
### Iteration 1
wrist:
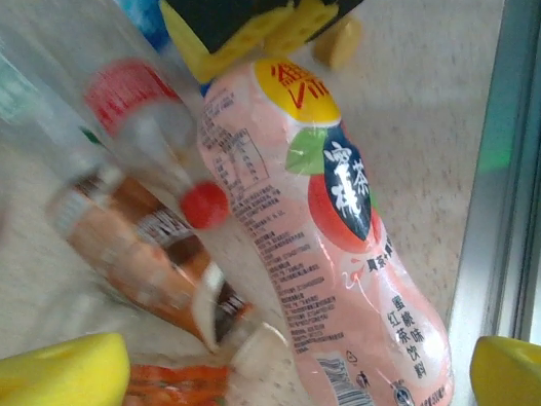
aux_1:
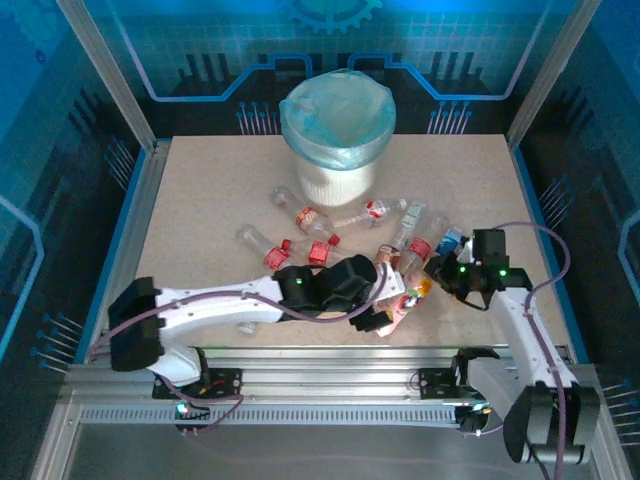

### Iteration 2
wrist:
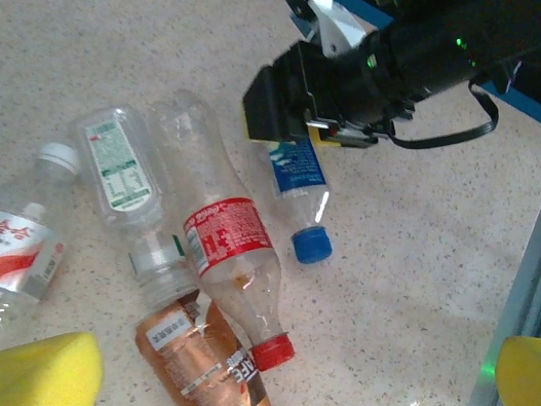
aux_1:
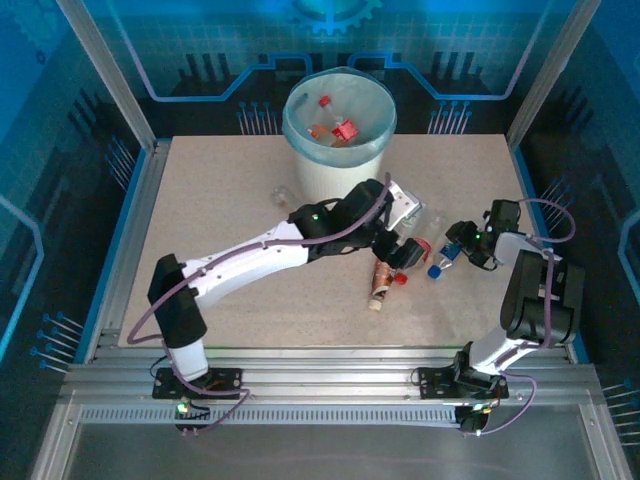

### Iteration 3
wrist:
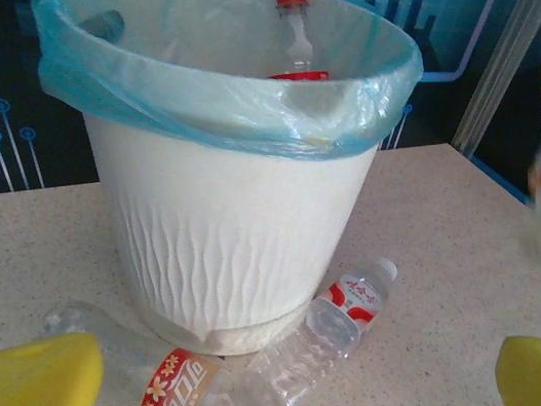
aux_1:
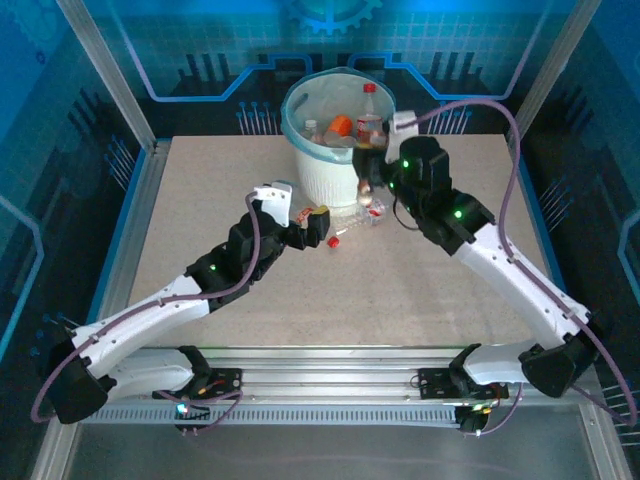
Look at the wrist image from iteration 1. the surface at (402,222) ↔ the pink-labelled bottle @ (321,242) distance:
12.4 cm
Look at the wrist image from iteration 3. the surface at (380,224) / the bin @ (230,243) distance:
36.6 cm
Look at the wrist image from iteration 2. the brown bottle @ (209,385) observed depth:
25.9 cm
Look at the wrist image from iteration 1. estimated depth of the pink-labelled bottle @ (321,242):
15.7 cm
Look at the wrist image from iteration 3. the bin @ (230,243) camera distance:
28.7 cm
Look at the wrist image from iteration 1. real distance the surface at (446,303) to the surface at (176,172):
19.0 cm
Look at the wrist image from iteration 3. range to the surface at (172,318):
37.1 cm
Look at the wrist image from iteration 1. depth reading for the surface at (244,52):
19.0 cm
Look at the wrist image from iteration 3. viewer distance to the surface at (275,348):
38.0 cm
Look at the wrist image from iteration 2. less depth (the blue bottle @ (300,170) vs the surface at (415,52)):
the surface at (415,52)
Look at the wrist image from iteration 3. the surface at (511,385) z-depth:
8.4 cm
